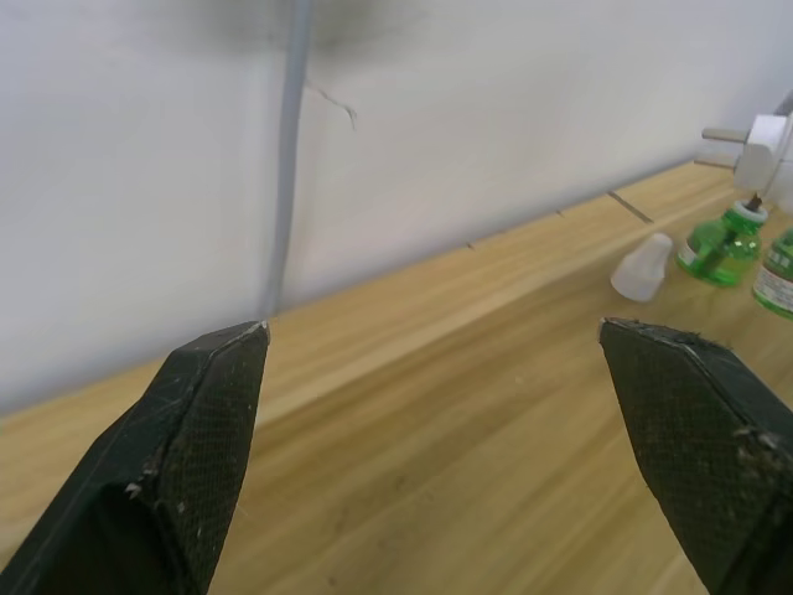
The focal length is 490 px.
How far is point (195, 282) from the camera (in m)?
0.214
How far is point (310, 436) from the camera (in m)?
0.203
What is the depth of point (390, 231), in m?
0.279
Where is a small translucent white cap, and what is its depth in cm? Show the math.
Position in the image: (642, 267)
Opposite edges: (625, 296), (666, 234)
Size in the image = √((666 - 625)² + (296 - 234)²) = 74 px
True size ≈ 4.4 cm
Distance = focal length × true size / size in the image = 490 × 4.4 / 74 = 29.1 cm
